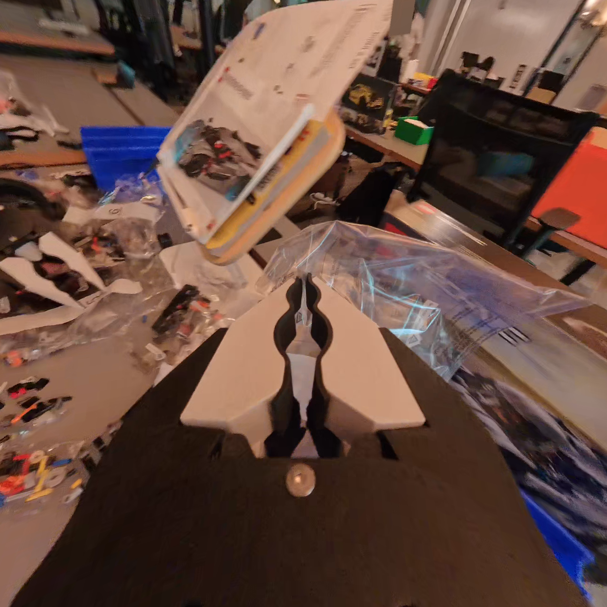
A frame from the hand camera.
Operator: Need the closer of point (402,361) and point (417,185) to the camera.
(A) point (417,185)
(B) point (402,361)
Robot: (B) point (402,361)
Operator: distance camera point (582,367)
(A) 11.0 centimetres
(B) 6.2 centimetres
(C) 34.8 centimetres
(D) 19.6 centimetres
Robot: (D) 19.6 centimetres
Operator: distance point (582,367) and point (110,375)
(A) 52.4 centimetres
(B) 82.2 centimetres
(C) 129.2 centimetres
Robot: (A) 52.4 centimetres
